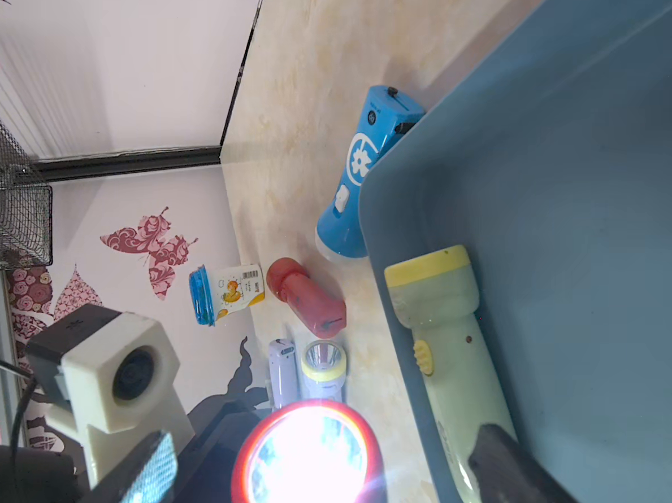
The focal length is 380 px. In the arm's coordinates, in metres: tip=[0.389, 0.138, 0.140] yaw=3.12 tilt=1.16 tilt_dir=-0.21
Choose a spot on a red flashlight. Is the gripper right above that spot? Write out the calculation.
Red flashlight: at (309, 484)
Going straight down, the gripper lands at: (636, 338)
Offset right in the image ~ -0.011 m
Offset up in the image ~ -0.019 m
Image right, in the arm's axes = (cos(yaw), sin(yaw)) = (cos(3.12), sin(3.12)) = (-1.000, 0.022)
Image up, in the arm's axes = (-sin(yaw), cos(yaw)) = (-0.022, -1.000)
Move = offset right * image right + offset up * image up = -0.011 * (-1.000, 0.022) + (-0.019) * (-0.022, -1.000) = (0.011, 0.019) m
New position = tip + move = (0.389, 0.138) + (0.011, 0.019) = (0.400, 0.157) m
Length of the move = sqrt(0.011**2 + 0.019**2) = 0.022 m
Lined up (within 0.02 m)? 0.022 >= 0.02, so no
